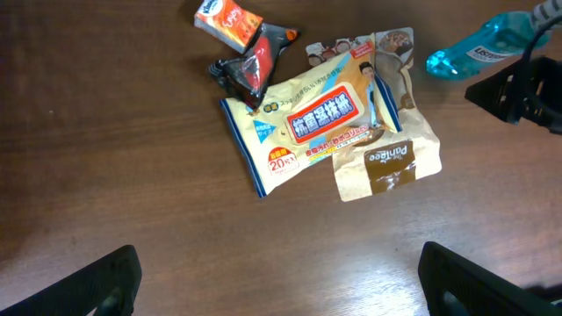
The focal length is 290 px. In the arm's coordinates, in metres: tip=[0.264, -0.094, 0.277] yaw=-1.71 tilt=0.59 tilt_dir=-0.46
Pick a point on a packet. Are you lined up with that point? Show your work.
Packet: at (231, 23)
Going straight down, the gripper lands at: (235, 205)
Offset right in the picture ≈ -0.013 m
Offset up in the picture ≈ 0.229 m
Picture right, in the arm's axes = (cos(yaw), sin(yaw)) = (cos(-1.71), sin(-1.71)) = (-0.139, -0.990)
Picture up, in the arm's axes = (-sin(yaw), cos(yaw)) = (0.990, -0.139)
Move = offset right × picture right + offset up × picture up = -0.013 × (-0.139, -0.990) + 0.229 × (0.990, -0.139) = (0.229, -0.019) m
Goal = tip + move = (0.264, -0.094) + (0.229, -0.019) = (0.493, -0.113) m
Distance to move = √(0.229² + (-0.019)²) = 0.230 m
Lined up (within 0.02 m)? 0.230 ≥ 0.02, so no
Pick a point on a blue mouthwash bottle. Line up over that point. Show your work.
Blue mouthwash bottle: at (498, 42)
Going straight down, the gripper lands at: (235, 205)
Offset right in the picture ≈ 0.304 m
Offset up in the picture ≈ 0.200 m
Picture right, in the arm's axes = (cos(yaw), sin(yaw)) = (cos(-1.71), sin(-1.71)) = (-0.139, -0.990)
Picture up, in the arm's axes = (-sin(yaw), cos(yaw)) = (0.990, -0.139)
Move = offset right × picture right + offset up × picture up = 0.304 × (-0.139, -0.990) + 0.200 × (0.990, -0.139) = (0.156, -0.329) m
Goal = tip + move = (0.264, -0.094) + (0.156, -0.329) = (0.420, -0.423) m
Distance to move = √(0.156² + (-0.329)²) = 0.364 m
Already lined up (within 0.02 m)? 0.364 ≥ 0.02, so no
